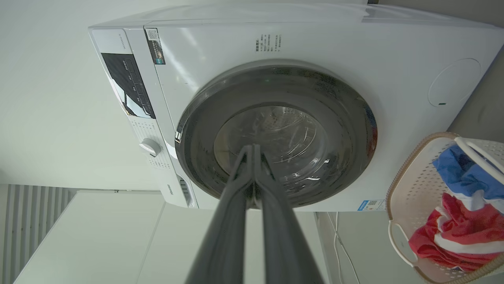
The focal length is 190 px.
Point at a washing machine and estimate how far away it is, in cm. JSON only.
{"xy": [328, 82], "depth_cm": 34.9}
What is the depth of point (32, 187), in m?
1.466
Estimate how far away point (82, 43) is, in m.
0.875
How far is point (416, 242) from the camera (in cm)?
42.5
